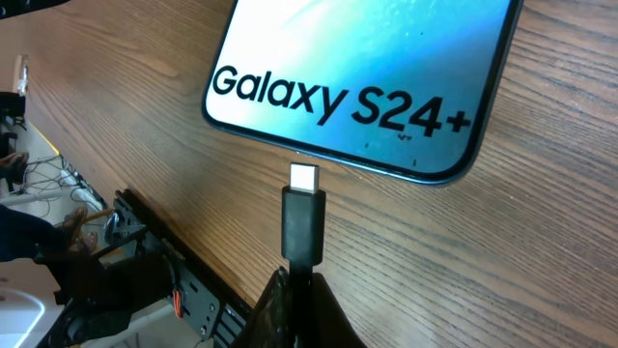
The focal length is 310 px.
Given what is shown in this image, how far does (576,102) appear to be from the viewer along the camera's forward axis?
0.638ft

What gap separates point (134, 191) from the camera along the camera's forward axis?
0.476 meters

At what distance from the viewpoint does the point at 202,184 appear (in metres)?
0.390

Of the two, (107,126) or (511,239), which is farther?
(107,126)

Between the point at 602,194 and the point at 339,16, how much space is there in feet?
0.713

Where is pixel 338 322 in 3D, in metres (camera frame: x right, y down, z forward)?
(0.007, 0.031, 0.064)

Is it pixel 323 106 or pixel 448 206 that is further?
pixel 448 206

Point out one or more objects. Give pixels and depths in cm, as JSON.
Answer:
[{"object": "charger", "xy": [304, 222], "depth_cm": 8.5}]

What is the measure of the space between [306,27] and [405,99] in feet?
0.107

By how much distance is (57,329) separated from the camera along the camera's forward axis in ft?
0.851

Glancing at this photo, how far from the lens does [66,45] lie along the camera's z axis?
1.772 feet

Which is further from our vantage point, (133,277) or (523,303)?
(133,277)

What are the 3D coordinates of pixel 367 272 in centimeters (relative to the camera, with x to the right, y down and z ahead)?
(5.6, 9.1, 28.5)

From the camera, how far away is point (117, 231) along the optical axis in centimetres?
44.5

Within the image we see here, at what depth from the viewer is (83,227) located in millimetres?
1979

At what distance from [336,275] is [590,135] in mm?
221

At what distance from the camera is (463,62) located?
66 millimetres

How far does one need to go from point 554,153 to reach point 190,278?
378 mm
